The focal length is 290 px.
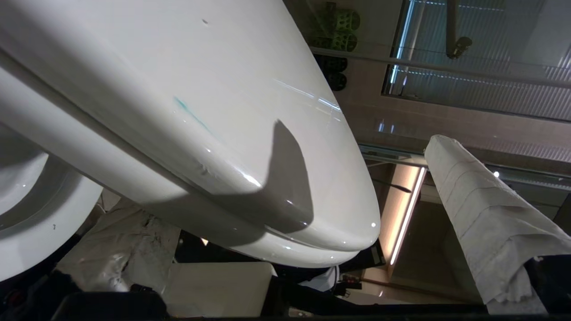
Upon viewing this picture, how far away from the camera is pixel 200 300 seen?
42.1 cm

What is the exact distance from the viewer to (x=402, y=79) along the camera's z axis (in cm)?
164.5

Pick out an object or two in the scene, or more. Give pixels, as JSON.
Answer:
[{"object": "lid", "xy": [213, 111]}]

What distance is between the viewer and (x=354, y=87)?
170.7 centimetres

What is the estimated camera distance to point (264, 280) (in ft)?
1.296
